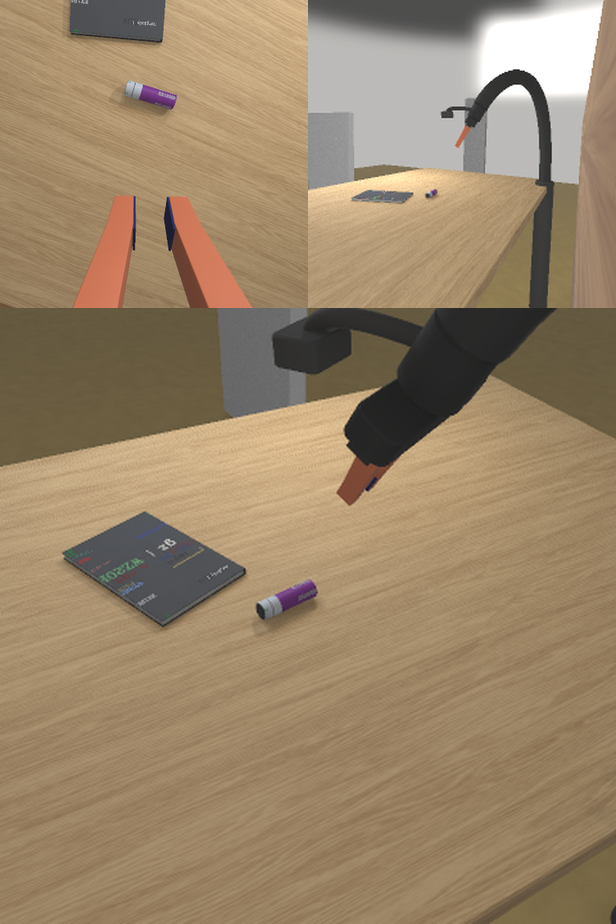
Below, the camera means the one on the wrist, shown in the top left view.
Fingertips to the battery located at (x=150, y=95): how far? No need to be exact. 20cm.
